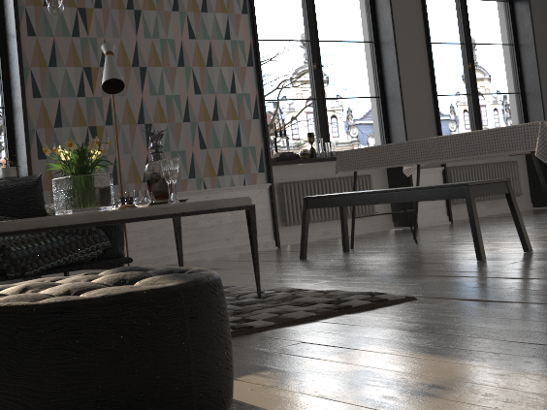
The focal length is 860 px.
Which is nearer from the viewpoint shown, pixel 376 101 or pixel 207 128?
pixel 207 128

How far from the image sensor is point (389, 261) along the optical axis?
18.5 ft

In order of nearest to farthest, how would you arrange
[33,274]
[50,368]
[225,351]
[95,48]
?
[50,368]
[225,351]
[33,274]
[95,48]

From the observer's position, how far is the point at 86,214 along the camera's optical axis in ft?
11.8

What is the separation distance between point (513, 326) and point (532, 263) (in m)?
1.92

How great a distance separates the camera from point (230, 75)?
7.69m

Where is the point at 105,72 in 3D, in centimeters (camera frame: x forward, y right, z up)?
(584, -117, 92)

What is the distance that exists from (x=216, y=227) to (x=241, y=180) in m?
0.50

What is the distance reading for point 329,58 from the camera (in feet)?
163

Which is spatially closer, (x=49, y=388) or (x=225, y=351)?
(x=49, y=388)

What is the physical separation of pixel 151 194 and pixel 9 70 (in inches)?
111

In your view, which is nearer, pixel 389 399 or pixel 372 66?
pixel 389 399

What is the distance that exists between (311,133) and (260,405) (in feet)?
20.6

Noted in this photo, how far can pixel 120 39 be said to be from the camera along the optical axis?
703cm

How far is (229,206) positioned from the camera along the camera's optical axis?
4.05 metres

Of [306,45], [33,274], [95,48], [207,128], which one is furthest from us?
[306,45]

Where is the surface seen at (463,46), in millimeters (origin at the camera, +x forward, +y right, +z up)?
(9956, 2167, 1830)

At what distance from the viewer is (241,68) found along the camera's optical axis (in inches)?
306

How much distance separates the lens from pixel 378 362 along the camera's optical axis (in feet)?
8.36

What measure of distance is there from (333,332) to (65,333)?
4.92ft

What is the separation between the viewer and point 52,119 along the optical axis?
6637 mm

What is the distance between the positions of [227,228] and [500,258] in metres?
2.96

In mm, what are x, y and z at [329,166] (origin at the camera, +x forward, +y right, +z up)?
(8723, 557, 395)
